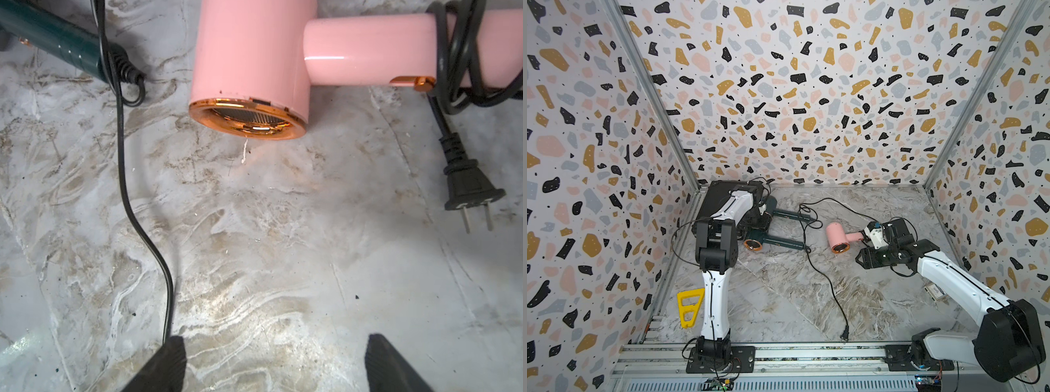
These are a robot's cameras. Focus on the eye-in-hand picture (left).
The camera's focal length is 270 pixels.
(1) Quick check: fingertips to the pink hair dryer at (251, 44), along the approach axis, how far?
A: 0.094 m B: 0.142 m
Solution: A
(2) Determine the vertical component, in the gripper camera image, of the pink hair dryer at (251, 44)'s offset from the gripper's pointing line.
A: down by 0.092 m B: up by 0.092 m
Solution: B
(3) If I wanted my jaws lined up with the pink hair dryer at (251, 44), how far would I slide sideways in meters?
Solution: Left by 0.014 m
